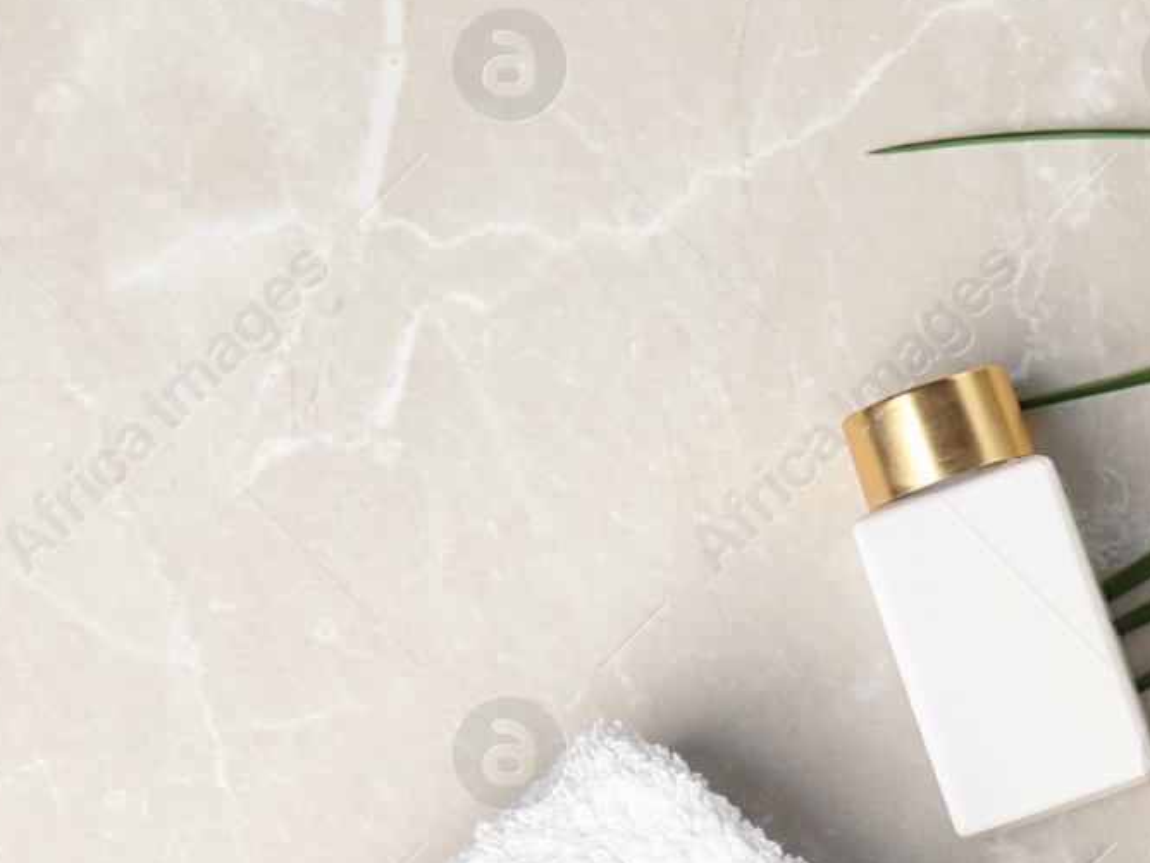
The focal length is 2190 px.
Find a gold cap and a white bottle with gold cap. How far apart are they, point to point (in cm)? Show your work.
Gold cap: at (937, 433), depth ~ 40.7 cm
White bottle with gold cap: at (994, 603), depth ~ 41.1 cm
Offset across the image ~ 3.4 cm
Depth offset = 41.1 - 40.7 = 0.4 cm
Distance = sqrt(offset across the image**2 + depth offset**2) = sqrt(3.4**2 + 0.4**2) = 3.4 cm
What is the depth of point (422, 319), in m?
0.443
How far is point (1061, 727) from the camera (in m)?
0.413
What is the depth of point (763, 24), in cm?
43.8
